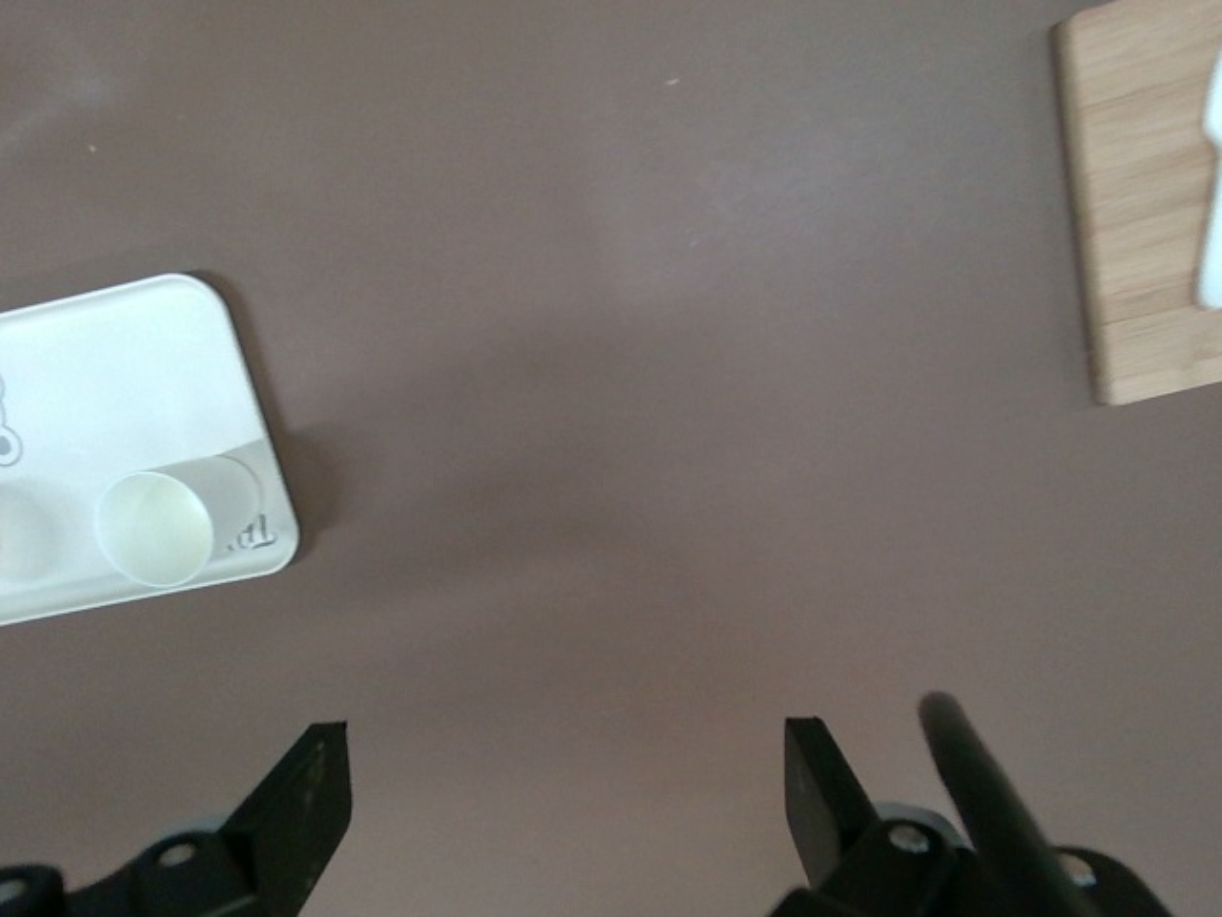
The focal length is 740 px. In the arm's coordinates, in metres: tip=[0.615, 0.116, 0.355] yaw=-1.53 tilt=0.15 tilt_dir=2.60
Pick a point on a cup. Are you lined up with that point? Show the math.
Cup: at (163, 520)
Spot straight below the gripper: (638, 422)
Offset right in the image ≈ -0.302 m
Offset up in the image ≈ -0.050 m
Image right, in the arm's axes = (cos(yaw), sin(yaw)) = (cos(-1.53), sin(-1.53)) = (0.041, -0.999)
Image up, in the arm's axes = (-sin(yaw), cos(yaw)) = (0.999, 0.041)
Move = offset right * image right + offset up * image up = -0.302 * (0.041, -0.999) + (-0.050) * (0.999, 0.041) = (-0.062, 0.300) m
New position = tip + move = (0.615, 0.116) + (-0.062, 0.300) = (0.553, 0.416) m
Distance to move = sqrt((-0.062)^2 + 0.300^2) = 0.306 m
Lined up (within 0.02 m)? 0.306 >= 0.02, so no
